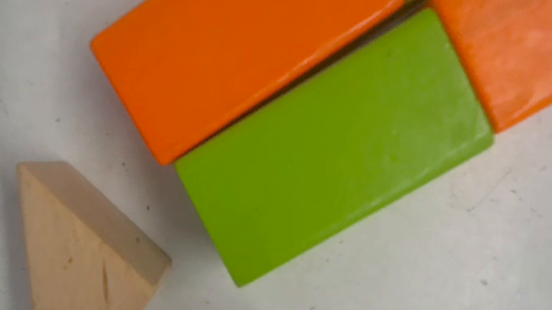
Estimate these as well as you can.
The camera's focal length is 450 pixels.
Query: How wide does the green block near (372, 127) measure? Round it.
Result: 3 centimeters, roughly.
Query: I'd like the distance from the camera to the tan triangle. Round it.
Result: It's 10 centimeters away.
Query: Taking depth into account, what's the distance between the tan triangle near (98, 268) and the green block near (372, 127)? Round it.
Result: Looks like 7 centimeters.
Query: The green block near (372, 127): how long? Round it.
Result: Best guess, 6 centimeters.
Query: Need depth of the green block near (372, 127) from the camera. Round it.
Result: Roughly 9 centimeters from the viewpoint.
